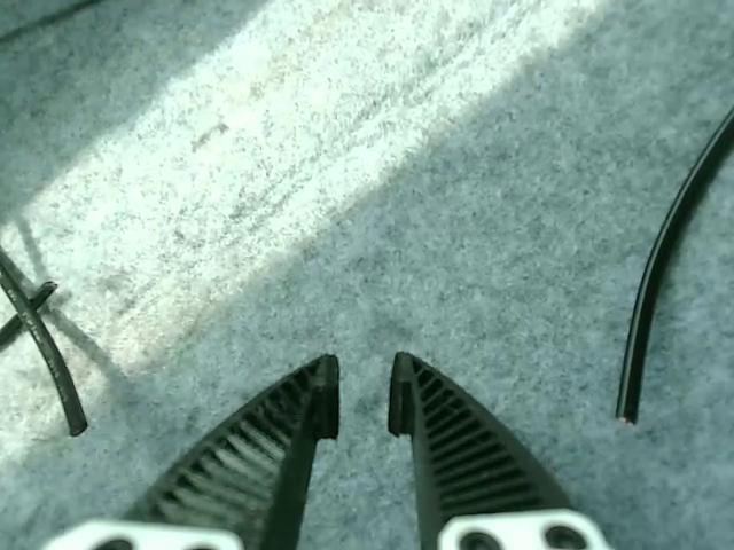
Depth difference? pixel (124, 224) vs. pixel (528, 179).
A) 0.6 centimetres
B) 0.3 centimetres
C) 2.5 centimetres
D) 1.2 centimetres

C

